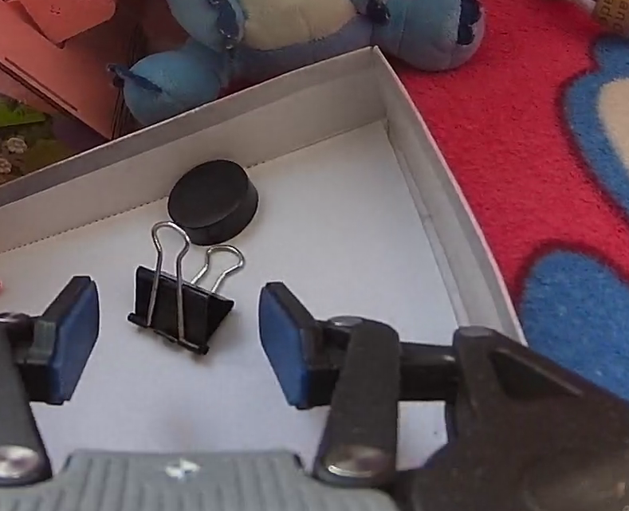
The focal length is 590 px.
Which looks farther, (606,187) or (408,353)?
(606,187)

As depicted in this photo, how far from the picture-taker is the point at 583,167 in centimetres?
18.5

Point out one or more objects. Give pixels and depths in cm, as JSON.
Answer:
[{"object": "black binder clip", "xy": [184, 307], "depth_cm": 18.9}, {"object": "red blanket", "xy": [551, 24], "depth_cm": 23.2}]

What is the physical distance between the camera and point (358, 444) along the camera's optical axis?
0.223ft

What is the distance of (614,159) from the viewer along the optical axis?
0.181 m

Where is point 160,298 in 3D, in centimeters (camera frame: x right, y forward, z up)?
(-5.0, 19.3, -1.5)

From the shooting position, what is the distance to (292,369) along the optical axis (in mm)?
102

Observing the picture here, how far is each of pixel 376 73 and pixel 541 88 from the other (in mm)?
66

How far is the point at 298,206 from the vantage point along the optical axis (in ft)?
0.701

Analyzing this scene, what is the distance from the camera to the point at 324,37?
0.223 metres

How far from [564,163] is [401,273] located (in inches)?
2.67

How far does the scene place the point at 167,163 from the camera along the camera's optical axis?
224 mm

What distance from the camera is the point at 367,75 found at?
210 millimetres

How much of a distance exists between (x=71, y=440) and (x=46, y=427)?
13mm

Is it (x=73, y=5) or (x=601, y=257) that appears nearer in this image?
(x=601, y=257)

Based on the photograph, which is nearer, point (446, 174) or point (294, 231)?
point (446, 174)

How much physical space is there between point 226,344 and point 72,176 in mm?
97

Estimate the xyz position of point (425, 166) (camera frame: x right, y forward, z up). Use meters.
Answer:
(0.035, 0.181, 0.026)
